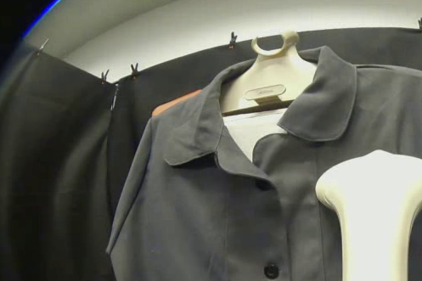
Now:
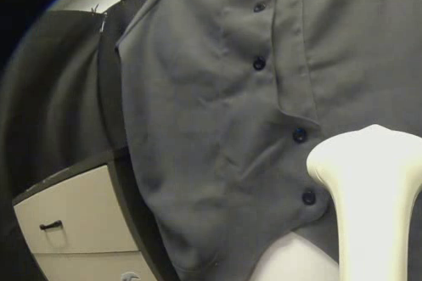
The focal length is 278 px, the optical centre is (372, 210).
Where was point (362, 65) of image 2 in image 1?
out of view
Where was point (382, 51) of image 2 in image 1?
out of view
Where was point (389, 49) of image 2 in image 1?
out of view
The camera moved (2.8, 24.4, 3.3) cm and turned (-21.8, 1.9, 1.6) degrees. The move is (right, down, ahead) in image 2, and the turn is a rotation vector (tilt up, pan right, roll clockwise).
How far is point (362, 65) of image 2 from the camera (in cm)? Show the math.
Match in image 1: out of view, so can't triangulate
Estimated depth ≈ 25.9 cm
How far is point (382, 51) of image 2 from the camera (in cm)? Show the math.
Match in image 1: out of view, so can't triangulate
Estimated depth ≈ 25.3 cm
